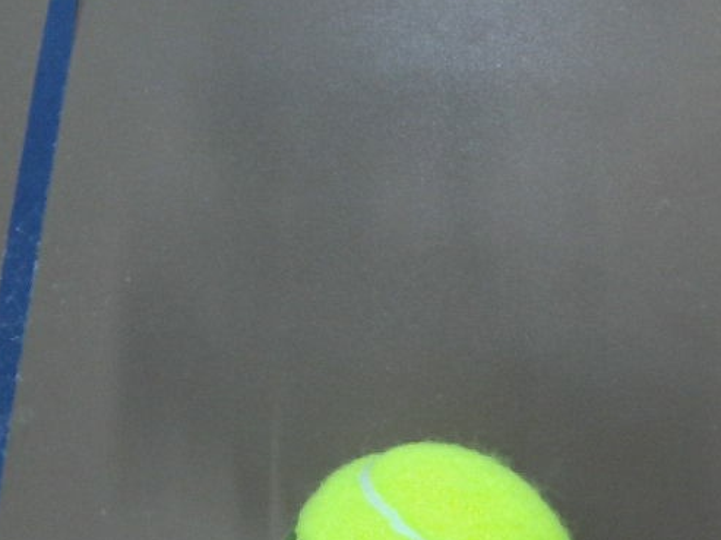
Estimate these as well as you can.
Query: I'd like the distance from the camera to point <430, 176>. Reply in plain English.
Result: Close to 205 millimeters.
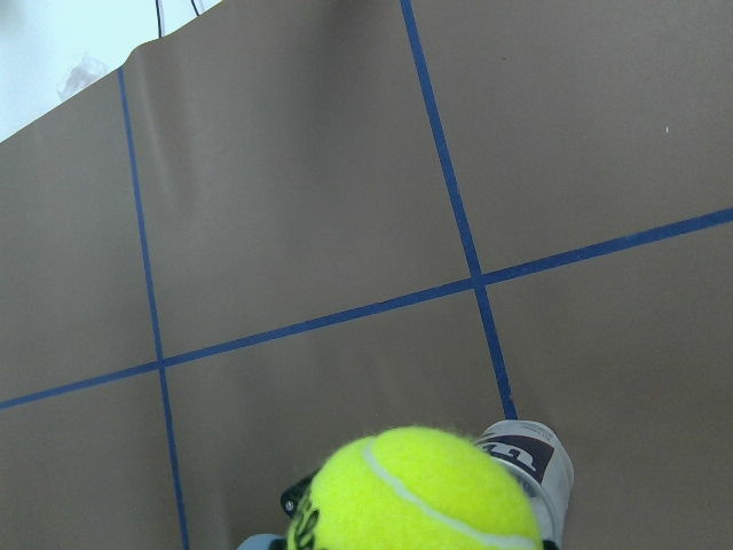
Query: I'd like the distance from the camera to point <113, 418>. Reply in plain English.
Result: Close to 676 millimeters.
